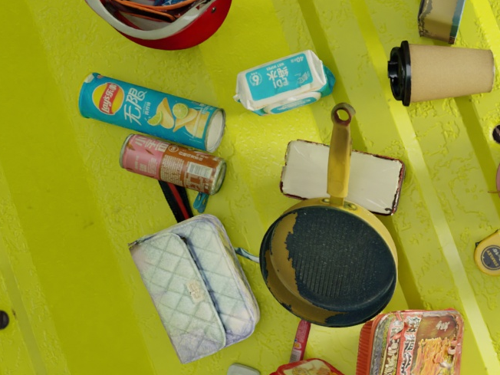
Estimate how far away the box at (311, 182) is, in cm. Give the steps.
Edges: (282, 166), (401, 190)
Physical span across the line of sight: about 17.1 cm
Span in pixels = sqrt((401 - 282)^2 + (190 - 166)^2) = 121 px
Focal length: about 700 px
Distance from the camera = focal length * physical span / span in pixels = 700 * 17.1 / 121 = 98.9 cm
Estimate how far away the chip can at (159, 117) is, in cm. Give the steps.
Edges: (79, 92), (224, 132)
Physical span across the line of sight: about 22.4 cm
Span in pixels = sqrt((224 - 79)^2 + (132 - 92)^2) = 150 px
Distance from the camera = focal length * physical span / span in pixels = 700 * 22.4 / 150 = 104.5 cm
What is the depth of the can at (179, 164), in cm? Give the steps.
Edges: (121, 149), (224, 178)
Physical span across the line of sight: about 15.8 cm
Span in pixels = sqrt((224 - 121)^2 + (178 - 149)^2) = 107 px
Distance from the camera = focal length * physical span / span in pixels = 700 * 15.8 / 107 = 103.4 cm
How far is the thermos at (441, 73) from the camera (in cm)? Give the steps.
Edges: (387, 73), (495, 73)
Physical span across the line of sight: about 15.2 cm
Span in pixels = 495 - 387 = 108 px
Distance from the camera = focal length * physical span / span in pixels = 700 * 15.2 / 108 = 98.5 cm
